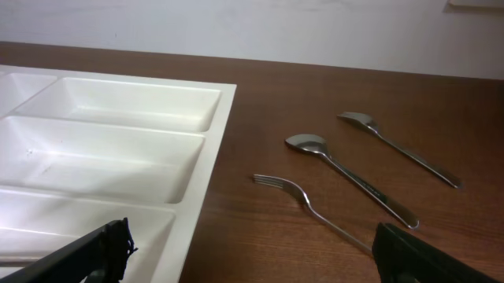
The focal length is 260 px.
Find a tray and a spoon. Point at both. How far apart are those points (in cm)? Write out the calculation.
Tray: pixel (111, 137), depth ≈ 30.7 cm
Spoon: pixel (309, 144), depth ≈ 35.1 cm
Gap across the image ≈ 24.9 cm
Depth gap = 35.1 - 30.7 = 4.4 cm
Straight-line distance = √(gap across the image² + depth gap²) = √(24.9² + 4.4²) = 25.3 cm
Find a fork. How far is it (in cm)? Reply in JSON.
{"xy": [359, 119], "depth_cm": 40.3}
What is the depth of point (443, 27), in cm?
51.4
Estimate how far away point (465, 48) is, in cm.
53.2
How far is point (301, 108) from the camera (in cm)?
44.2
